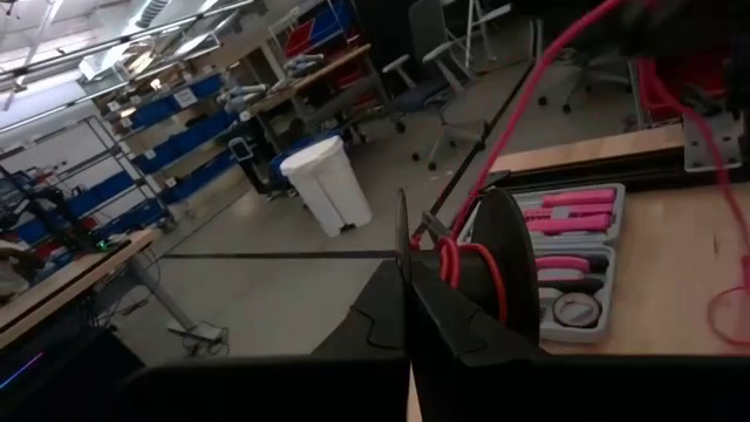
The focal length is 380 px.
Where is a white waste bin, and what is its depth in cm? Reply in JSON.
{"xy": [319, 171], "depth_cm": 243.3}
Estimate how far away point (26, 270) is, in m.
2.317
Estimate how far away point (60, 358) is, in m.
1.571
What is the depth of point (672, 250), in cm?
39.8
